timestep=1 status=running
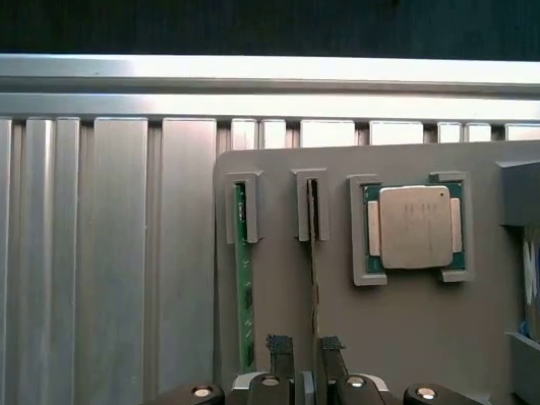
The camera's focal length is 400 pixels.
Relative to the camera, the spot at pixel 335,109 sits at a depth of 0.231 metres.
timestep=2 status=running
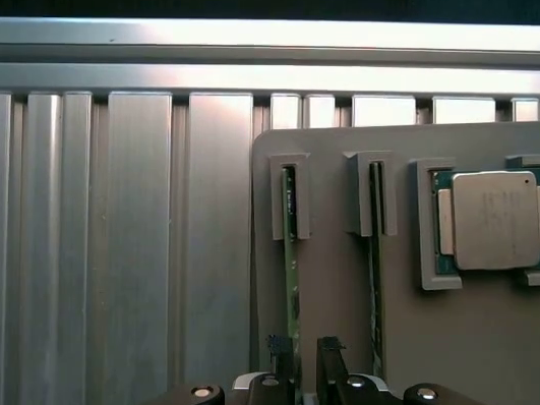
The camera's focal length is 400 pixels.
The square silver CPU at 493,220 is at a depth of 0.170 metres.
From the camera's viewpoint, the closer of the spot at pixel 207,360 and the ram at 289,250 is the ram at 289,250.
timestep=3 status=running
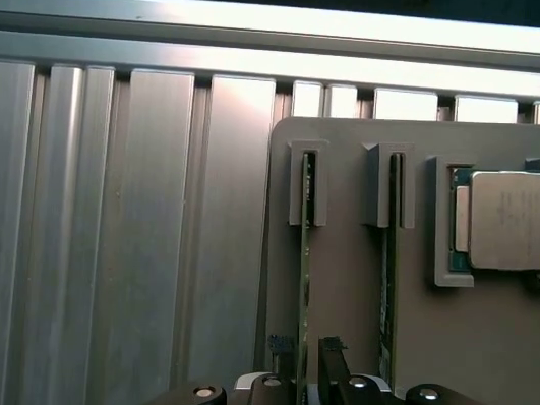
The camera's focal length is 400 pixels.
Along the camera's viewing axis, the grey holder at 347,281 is 0.185 metres out.
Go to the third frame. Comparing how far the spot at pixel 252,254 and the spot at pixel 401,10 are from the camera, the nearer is the spot at pixel 252,254.
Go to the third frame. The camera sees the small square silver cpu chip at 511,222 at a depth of 0.169 metres.
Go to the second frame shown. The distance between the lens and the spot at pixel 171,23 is 0.197 metres.
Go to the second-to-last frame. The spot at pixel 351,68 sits 0.196 metres from the camera.
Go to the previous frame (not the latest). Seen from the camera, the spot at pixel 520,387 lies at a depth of 0.183 metres.
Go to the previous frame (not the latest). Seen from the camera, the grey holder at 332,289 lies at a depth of 0.186 metres.
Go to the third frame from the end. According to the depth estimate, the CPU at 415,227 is 0.206 metres from the camera.
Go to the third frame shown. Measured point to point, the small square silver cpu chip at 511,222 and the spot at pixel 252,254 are 0.116 metres apart.
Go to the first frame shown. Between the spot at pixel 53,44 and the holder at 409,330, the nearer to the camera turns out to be the holder at 409,330.
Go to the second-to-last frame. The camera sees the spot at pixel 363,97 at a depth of 0.195 metres.
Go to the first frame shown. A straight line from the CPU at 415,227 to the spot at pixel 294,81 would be 0.106 metres long.
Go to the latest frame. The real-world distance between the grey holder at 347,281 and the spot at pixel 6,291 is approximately 0.164 metres.
